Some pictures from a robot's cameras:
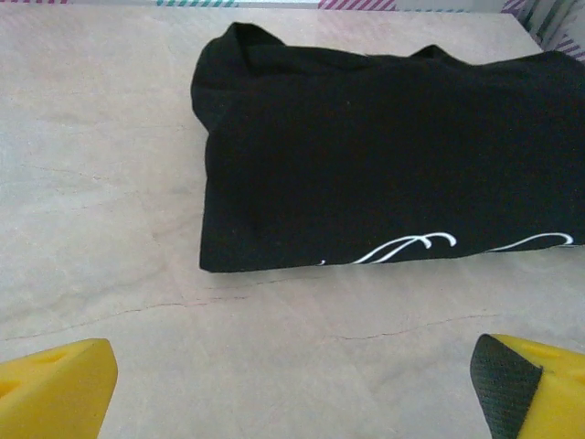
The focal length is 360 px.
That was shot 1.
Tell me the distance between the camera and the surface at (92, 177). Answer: 22.6 cm.
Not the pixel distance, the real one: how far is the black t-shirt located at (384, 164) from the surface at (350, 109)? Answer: 3.3 cm.
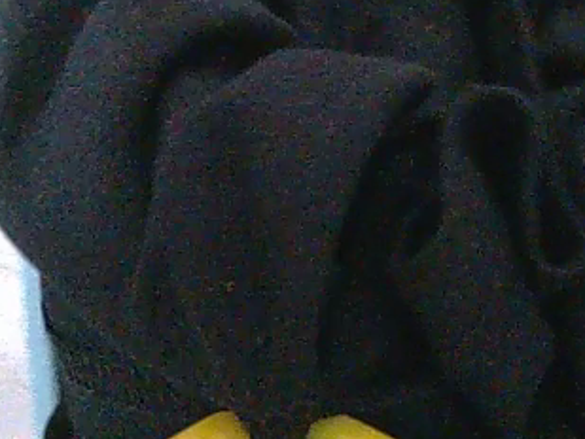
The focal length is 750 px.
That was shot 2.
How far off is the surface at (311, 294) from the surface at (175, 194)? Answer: 1.9 cm.
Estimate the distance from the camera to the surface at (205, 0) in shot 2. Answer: 9.9 cm.
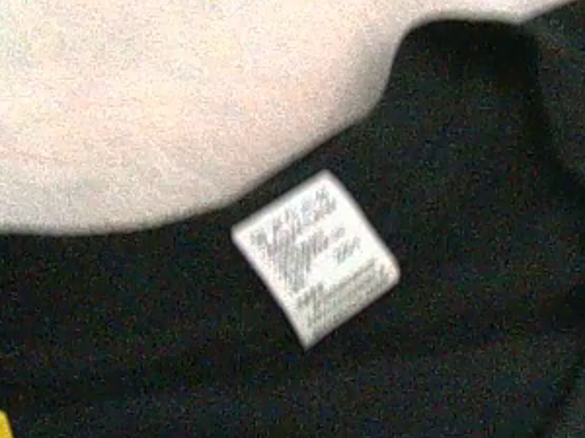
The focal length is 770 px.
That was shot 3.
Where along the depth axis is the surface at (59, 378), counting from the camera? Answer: 16.9 cm.
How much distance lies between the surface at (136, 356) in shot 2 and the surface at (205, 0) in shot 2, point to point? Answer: 4.8 cm.
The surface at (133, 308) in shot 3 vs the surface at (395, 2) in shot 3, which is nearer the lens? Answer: The surface at (133, 308) in shot 3.
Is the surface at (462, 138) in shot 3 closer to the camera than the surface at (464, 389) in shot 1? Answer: No.
